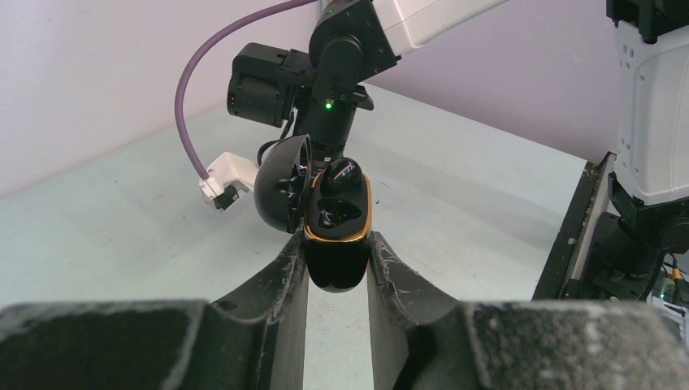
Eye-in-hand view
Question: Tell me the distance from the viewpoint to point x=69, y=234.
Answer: Approx. 0.482 meters.

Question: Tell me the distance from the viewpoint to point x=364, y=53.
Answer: Approx. 0.284 meters.

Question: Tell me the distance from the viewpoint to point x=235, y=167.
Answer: Approx. 0.338 meters.

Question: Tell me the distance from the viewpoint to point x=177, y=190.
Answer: Approx. 0.560 meters.

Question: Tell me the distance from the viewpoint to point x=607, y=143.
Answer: Approx. 0.684 meters.

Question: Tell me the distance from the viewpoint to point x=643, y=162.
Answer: Approx. 0.343 meters.

